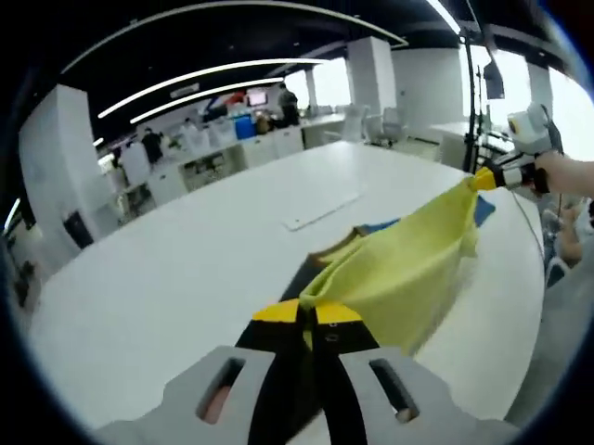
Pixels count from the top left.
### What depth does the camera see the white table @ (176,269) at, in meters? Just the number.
0.39

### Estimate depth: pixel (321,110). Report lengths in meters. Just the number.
4.11

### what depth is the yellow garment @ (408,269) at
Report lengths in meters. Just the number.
0.16

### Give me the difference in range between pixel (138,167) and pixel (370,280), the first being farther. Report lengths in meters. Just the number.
1.37

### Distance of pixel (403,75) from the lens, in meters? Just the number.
3.56

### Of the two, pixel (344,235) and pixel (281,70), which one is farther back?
pixel (281,70)

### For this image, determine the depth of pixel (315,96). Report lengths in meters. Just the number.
5.76

